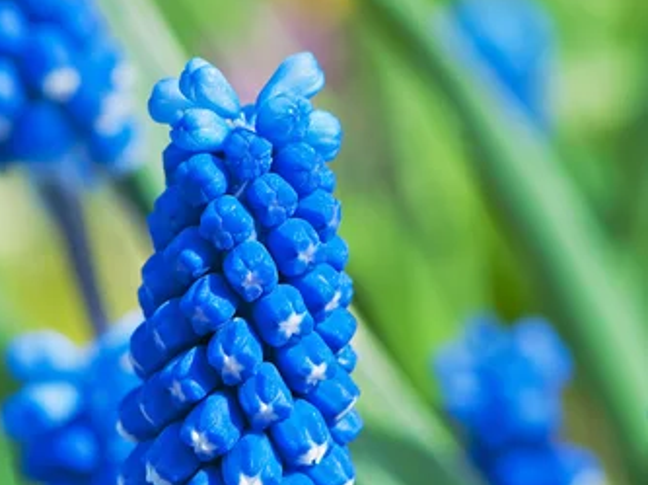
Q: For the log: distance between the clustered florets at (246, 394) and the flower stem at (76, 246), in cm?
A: 8.8
